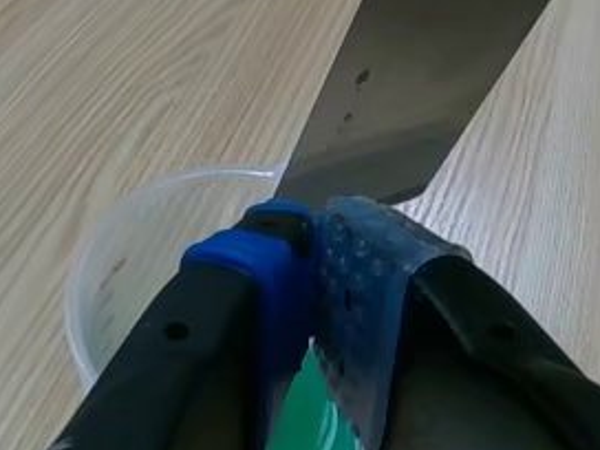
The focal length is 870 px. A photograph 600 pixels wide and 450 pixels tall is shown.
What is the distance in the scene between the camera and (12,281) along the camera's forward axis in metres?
0.29

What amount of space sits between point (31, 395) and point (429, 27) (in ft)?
0.62

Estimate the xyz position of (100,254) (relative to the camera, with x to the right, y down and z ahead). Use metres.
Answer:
(-0.049, 0.007, 0.211)

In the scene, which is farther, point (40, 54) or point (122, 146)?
point (40, 54)

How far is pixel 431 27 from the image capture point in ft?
0.45

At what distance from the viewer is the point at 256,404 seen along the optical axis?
0.11 meters

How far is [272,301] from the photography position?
0.11m

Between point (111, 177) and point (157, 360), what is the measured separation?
0.848 ft

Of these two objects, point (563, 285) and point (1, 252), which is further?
point (563, 285)

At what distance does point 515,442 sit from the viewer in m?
0.08

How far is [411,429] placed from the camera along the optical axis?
10.4 centimetres

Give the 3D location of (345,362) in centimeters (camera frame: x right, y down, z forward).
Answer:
(0.6, 1.9, 12.0)

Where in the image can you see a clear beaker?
(129, 276)

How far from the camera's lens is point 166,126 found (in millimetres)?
360

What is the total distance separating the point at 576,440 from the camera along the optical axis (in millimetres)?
76

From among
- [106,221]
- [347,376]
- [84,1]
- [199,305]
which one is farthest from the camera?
[84,1]

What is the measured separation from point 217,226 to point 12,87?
163 millimetres

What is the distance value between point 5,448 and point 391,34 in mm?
186
